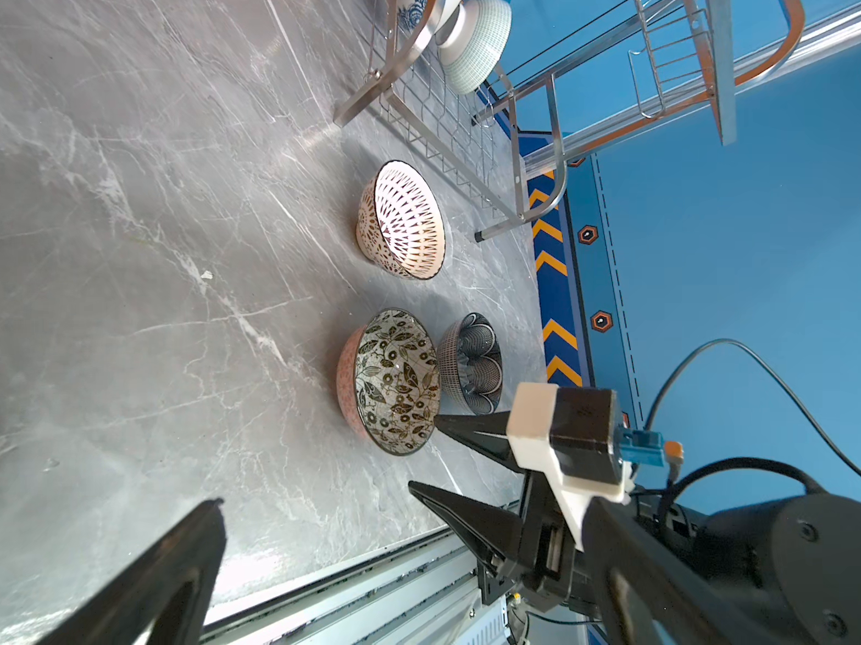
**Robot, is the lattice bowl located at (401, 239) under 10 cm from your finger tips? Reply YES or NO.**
NO.

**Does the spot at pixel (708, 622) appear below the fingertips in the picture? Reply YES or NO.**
YES.

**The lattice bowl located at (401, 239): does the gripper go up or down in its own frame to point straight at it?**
Down.

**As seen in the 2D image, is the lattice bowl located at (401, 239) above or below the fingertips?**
Above.

